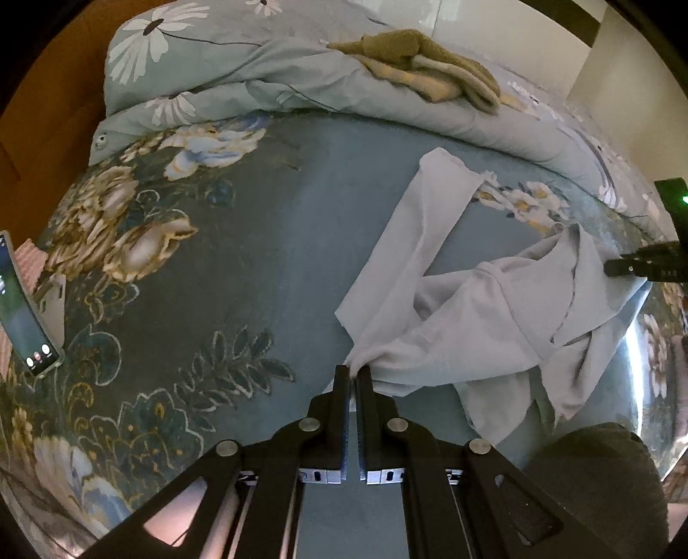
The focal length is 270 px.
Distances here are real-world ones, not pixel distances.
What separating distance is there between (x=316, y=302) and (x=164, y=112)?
449mm

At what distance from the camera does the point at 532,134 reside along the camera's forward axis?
335 millimetres

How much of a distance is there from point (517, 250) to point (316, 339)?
9.67 inches

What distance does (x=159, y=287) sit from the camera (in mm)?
216

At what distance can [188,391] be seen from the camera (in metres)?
0.178

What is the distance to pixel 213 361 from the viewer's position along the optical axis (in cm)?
19.1

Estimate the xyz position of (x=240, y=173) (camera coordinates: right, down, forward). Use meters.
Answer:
(-0.135, -0.159, 0.286)

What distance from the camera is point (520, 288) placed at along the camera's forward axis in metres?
0.144

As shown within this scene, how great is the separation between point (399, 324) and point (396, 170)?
0.753 feet

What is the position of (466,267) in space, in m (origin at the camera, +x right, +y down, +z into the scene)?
(0.118, -0.033, 0.244)

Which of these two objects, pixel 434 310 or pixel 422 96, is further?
pixel 422 96

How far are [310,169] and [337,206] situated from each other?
0.074 m

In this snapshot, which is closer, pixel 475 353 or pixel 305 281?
pixel 475 353

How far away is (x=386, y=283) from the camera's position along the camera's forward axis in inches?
7.19

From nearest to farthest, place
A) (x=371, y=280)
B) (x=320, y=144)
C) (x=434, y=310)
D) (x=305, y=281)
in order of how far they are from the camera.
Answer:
(x=434, y=310) < (x=371, y=280) < (x=305, y=281) < (x=320, y=144)

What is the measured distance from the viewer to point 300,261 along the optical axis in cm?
23.6

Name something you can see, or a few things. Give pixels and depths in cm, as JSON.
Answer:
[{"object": "pale grey shirt", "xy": [481, 318], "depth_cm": 14.2}, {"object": "floral bedsheet", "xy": [240, 241], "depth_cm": 24.2}]

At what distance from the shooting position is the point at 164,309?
0.206m
